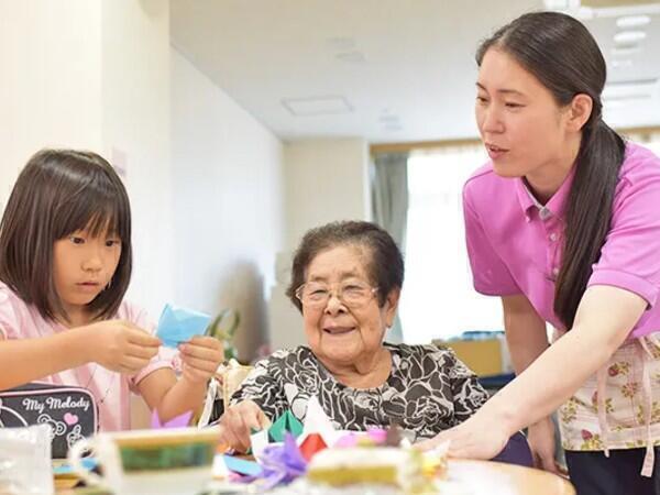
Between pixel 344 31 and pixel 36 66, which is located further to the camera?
pixel 344 31

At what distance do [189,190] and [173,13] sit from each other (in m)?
1.13

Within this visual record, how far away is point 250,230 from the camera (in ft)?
22.0

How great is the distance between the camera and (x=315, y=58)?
5.38 meters

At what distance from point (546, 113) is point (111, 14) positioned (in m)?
2.10

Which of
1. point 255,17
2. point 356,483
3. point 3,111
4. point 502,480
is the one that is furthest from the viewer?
point 255,17

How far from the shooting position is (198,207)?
5.37 meters

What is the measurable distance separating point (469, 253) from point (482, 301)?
6.66 metres

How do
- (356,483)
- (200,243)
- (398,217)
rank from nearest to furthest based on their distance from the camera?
(356,483), (200,243), (398,217)

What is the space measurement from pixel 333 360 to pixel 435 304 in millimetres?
6775

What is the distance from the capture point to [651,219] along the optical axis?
1.24 meters

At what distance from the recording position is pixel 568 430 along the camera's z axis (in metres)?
1.43

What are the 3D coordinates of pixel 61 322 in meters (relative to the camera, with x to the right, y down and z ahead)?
(-0.48, 0.13, 1.47)

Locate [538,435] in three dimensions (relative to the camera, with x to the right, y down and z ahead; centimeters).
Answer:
(38, 34, 151)

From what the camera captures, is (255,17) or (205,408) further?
(255,17)

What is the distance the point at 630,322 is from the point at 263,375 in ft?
2.11

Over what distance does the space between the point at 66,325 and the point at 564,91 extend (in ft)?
3.06

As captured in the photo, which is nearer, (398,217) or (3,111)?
(3,111)

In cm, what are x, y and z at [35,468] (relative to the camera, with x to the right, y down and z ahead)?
(-32, 24, 91)

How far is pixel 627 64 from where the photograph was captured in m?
5.75

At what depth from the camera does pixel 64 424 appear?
1.25m

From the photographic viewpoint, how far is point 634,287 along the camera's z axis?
1165 millimetres

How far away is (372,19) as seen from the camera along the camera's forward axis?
4.70 m
